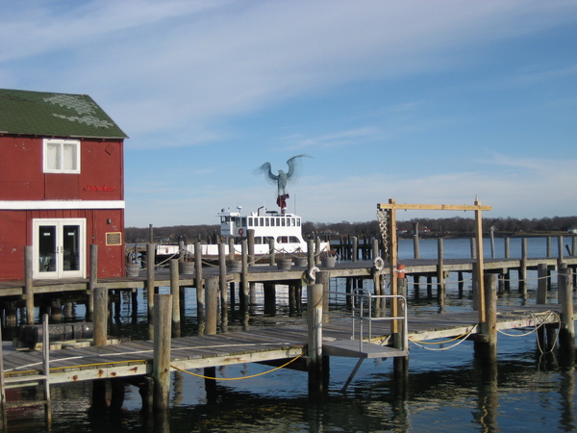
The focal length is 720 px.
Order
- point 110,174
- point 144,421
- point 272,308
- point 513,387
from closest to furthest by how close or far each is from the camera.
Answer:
1. point 144,421
2. point 513,387
3. point 110,174
4. point 272,308

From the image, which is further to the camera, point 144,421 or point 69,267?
point 69,267

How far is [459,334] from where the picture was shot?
16.4 meters

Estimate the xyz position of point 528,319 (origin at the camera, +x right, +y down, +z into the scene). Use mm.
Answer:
(5938, 2559, 17891)

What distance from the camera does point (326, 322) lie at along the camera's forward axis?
17.7 metres

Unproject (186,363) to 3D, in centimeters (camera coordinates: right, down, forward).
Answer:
(-184, 263, 1298)

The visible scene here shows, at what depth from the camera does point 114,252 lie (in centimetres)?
2506

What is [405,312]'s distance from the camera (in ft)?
47.1

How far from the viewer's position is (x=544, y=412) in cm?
1384

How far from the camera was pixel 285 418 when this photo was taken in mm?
13375

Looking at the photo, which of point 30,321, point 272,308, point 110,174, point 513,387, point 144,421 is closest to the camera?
point 144,421

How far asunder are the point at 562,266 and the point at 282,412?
9.62 metres

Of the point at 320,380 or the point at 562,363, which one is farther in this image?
the point at 562,363

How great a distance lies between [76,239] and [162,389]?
42.1 ft

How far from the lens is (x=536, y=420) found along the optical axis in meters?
13.3

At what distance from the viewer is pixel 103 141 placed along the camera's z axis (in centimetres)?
2508

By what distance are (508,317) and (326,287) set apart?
4628mm

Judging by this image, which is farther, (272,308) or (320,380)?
(272,308)

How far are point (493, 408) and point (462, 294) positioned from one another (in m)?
23.1

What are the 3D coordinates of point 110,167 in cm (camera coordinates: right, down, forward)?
(-620, -169, 2514)

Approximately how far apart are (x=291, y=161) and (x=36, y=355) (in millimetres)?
37330

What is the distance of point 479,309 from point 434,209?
2.65m

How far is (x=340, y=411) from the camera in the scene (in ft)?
45.1
